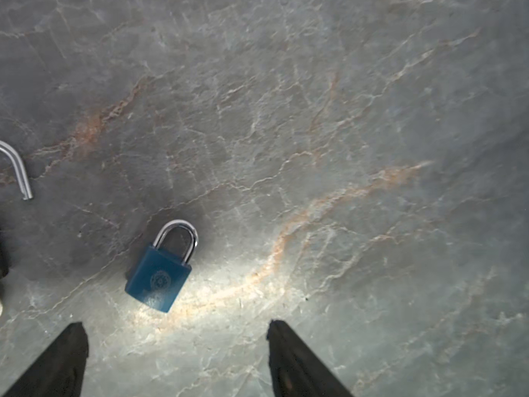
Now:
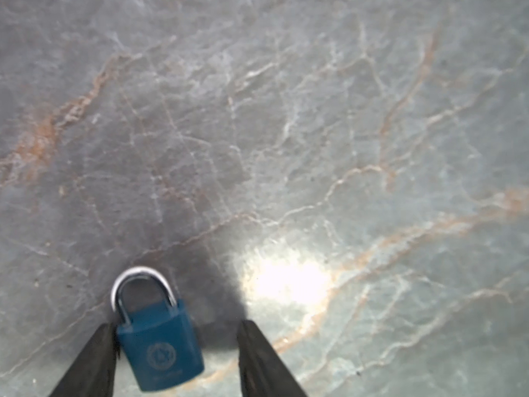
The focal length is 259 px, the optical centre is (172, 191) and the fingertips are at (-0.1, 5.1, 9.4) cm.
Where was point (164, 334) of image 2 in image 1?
[167, 265]
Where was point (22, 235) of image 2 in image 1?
[72, 197]
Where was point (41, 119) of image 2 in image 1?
[93, 114]
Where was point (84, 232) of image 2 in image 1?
[117, 195]
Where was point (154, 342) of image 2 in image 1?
[160, 268]
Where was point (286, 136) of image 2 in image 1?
[253, 131]
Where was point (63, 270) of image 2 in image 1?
[100, 223]
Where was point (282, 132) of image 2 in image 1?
[250, 128]
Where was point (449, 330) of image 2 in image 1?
[362, 265]
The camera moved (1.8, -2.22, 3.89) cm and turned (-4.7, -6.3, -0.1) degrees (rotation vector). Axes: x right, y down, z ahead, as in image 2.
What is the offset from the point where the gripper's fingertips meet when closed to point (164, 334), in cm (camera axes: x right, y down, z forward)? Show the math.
Same point in image 1: (167, 265)
Lens distortion: small
Corrected for the turn = (167, 265) rotated by (4.7, 6.3, 0.1) degrees = (195, 243)
Parallax in y = 243 - 334 = -91 px
Pixels from centre = 243 - 191 = 52 px
Depth = (focal length * move down - pixels from centre * move ahead) / parallax = (259 * (-2.22) - 52 * 3.89) / (-91) = (-574.98 - 202.28) / (-91) = -777.26 / (-91) = 8.5 cm
Right of the camera ~ -0.3 cm
Down from the camera ~ 4.4 cm
From the fingertips = (right, down, depth) - fingertips = (-0.3, 4.4, 8.5) - (-0.1, 5.1, 9.4) = (-0.2, -0.7, -0.9) cm
Would closing now pinch that exact spot? yes
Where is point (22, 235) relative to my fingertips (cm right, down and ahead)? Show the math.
Same point in image 1: (72, 197)
Lens distortion: small
Corrected for the turn = (72, 197) rotated by (4.7, 6.3, 0.1) degrees = (103, 176)
Parallax in x = 103 - 22 = 81 px
Pixels from centre = 103 - 172 = -69 px
Depth = (focal length * move right - pixels from centre * move ahead) / parallax = (259 * 1.8 - (-69) * 3.89) / 81 = (466.2 - (-268.41)) / 81 = 734.61 / 81 = 9.1 cm
Right of the camera = (x - centre x) * depth / focal length = (22 - 172) * 9.1 / 259 = -5.3 cm
Down from the camera = (y - centre y) * depth / focal length = (235 - 191) * 9.1 / 259 = 1.5 cm
From the fingertips = (right, down, depth) - fingertips = (-5.3, 1.5, 9.1) - (-0.1, 5.1, 9.4) = (-5.2, -3.6, -0.3) cm
Would closing now pinch that exact spot? no
